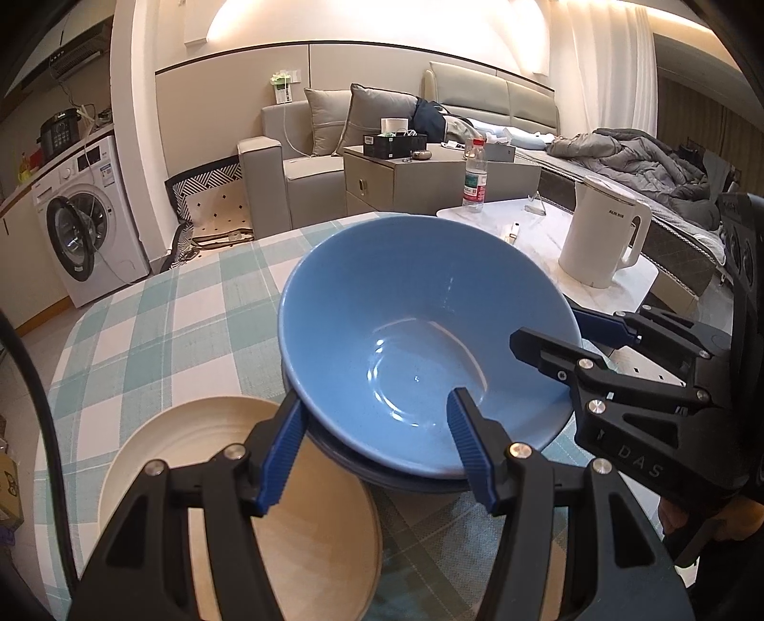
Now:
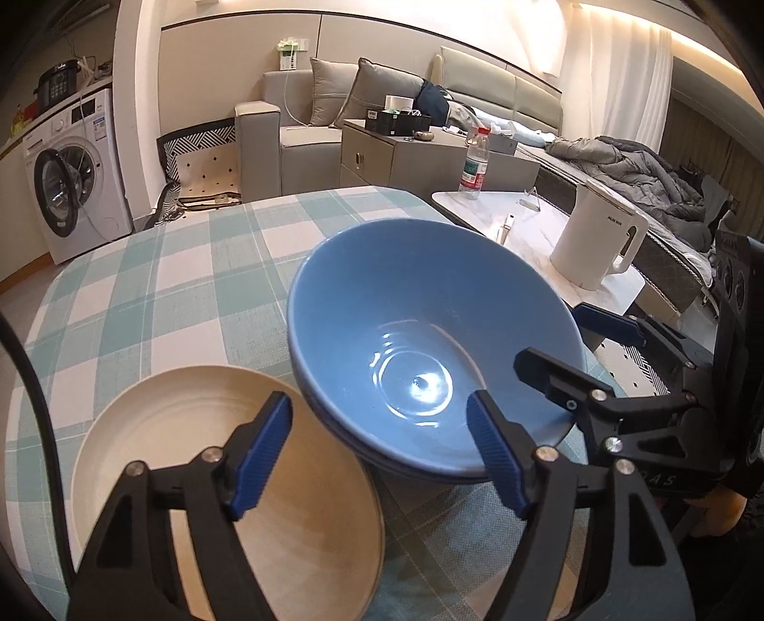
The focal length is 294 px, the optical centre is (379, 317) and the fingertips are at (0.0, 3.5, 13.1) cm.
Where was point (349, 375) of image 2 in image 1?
[345, 386]
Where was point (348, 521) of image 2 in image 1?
[351, 534]
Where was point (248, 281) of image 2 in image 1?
[258, 315]
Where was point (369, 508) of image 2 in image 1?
[368, 523]
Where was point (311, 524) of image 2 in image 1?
[317, 536]
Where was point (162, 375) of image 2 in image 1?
[182, 406]
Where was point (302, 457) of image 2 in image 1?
[309, 474]
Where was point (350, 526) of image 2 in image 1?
[353, 538]
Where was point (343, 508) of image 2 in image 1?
[346, 521]
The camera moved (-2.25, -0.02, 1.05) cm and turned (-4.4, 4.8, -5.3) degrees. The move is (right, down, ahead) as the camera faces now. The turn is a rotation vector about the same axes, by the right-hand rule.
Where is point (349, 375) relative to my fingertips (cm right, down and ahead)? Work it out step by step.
Same point in image 1: (345, 386)
Lens distortion: small
Corrected for the turn = (345, 386) rotated by (4.4, -4.8, 5.3) degrees = (315, 359)
Disparity in x = 315 - 349 = -34 px
Pixels from centre = 315 - 379 = -64 px
Depth = (focal length · move right - pixels from centre · move ahead) / disparity = (294 · (-2.25) - (-64) · 1.05) / (-34) = (-661.5 - (-67.2)) / (-34) = -594.3 / (-34) = 17.5 cm
Right of the camera = (x - centre x) · depth / focal length = (349 - 379) · 17.5 / 294 = -1.8 cm
Down from the camera = (y - centre y) · depth / focal length = (375 - 317) · 17.5 / 294 = 3.5 cm
From the fingertips = (right, down, depth) - fingertips = (-1.8, 3.5, 17.5) - (0.0, 3.5, 13.1) = (-1.8, 0.0, 4.4) cm
Would the fingertips close on that exact spot? no
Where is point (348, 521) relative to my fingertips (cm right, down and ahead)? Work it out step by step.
Same point in image 1: (351, 534)
Lens distortion: too large to triangulate
Depth by eye ≈ 13.5 cm
Right of the camera ≈ -1.7 cm
Down from the camera ≈ 11.5 cm
From the fingertips = (right, down, depth) - fingertips = (-1.7, 11.5, 13.5) - (0.0, 3.5, 13.1) = (-1.7, 8.0, 0.4) cm
Would the fingertips close on that exact spot? no
